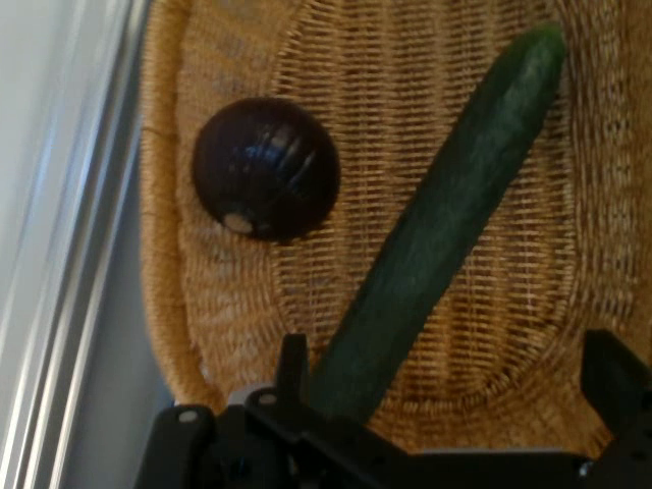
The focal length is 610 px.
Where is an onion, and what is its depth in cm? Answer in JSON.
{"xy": [266, 167], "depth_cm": 30.5}
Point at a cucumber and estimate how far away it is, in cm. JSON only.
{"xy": [438, 224], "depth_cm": 29.3}
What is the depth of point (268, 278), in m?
0.368
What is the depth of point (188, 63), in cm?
35.9
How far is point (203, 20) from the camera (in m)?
0.363
